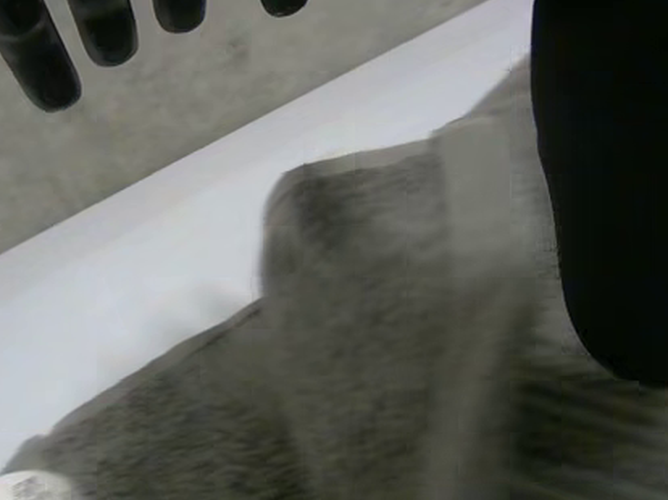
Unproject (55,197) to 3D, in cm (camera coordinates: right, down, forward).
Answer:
(-26.1, -4.9, 58.0)

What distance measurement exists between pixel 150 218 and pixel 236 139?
138 millimetres

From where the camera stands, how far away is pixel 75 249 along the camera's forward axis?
0.529m

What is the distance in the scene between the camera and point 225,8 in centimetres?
61.8

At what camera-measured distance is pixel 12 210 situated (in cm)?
56.6

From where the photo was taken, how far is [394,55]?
2.348 feet

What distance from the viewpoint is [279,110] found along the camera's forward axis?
662 mm

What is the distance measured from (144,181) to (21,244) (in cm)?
12.7

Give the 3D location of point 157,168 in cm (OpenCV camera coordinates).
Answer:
(-17.5, -8.1, 61.9)

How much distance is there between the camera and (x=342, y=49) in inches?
26.92

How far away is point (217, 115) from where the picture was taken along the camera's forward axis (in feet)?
2.082

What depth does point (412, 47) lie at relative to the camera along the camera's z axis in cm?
72.4

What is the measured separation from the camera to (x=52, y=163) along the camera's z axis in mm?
574

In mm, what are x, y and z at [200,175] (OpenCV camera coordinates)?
(-124, -70, 584)
